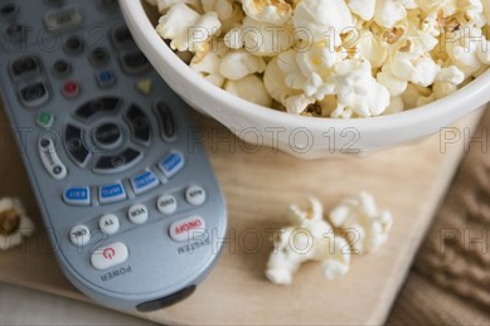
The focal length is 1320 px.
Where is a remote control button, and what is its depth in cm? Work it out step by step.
Position in the image: (98, 107)
Endpoints: (74, 115), (121, 101)
Apparent size = √((121 - 74)² + (115 - 101)²) = 49 px
True size ≈ 1.5 cm
Depth = focal length · true size / apparent size = 1320 · 1.5 / 49 = 40.4 cm
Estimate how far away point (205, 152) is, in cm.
40.2
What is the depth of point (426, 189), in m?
0.41
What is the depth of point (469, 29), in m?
0.36
